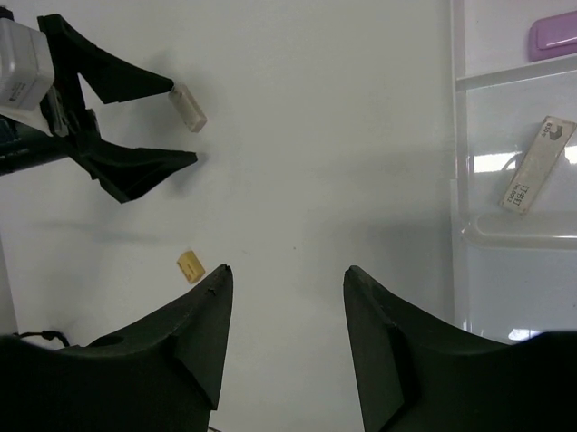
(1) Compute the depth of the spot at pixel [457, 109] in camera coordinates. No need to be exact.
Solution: Approximately 9 in.
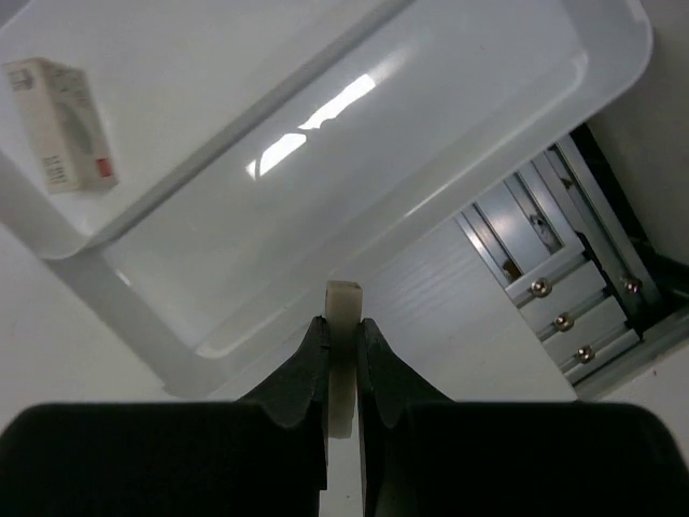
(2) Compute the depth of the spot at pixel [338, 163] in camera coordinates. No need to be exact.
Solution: Approximately 9 in.
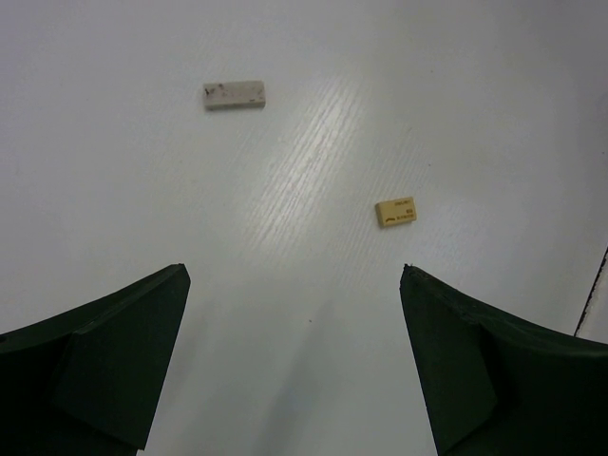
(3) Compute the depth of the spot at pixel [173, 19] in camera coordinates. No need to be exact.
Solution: Approximately 13 in.
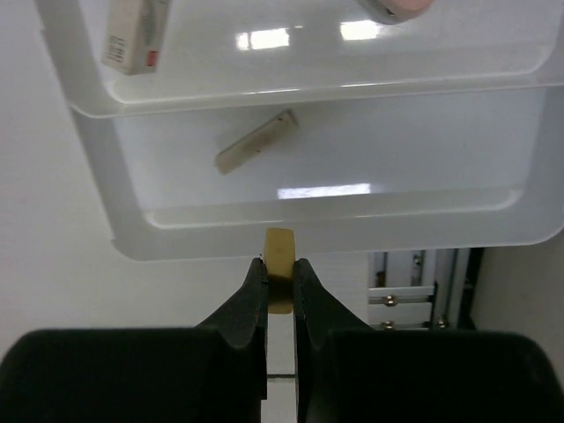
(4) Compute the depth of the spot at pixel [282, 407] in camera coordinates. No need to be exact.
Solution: Approximately 13 in.
